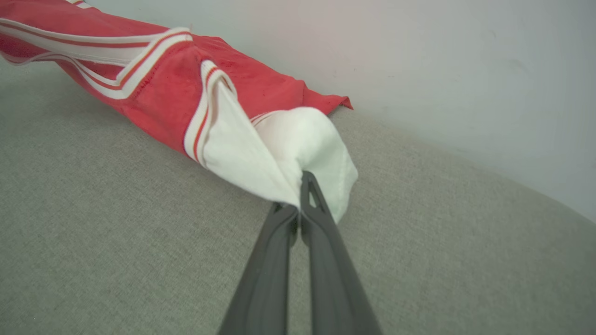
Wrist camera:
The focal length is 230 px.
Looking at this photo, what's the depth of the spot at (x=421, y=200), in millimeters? 234 mm.
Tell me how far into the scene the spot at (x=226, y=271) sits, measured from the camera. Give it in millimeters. 170 mm.
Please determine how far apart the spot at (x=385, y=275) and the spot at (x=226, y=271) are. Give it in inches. 4.9 in.
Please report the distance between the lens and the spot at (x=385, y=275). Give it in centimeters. 18.3 cm.
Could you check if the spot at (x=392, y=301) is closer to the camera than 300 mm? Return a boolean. True
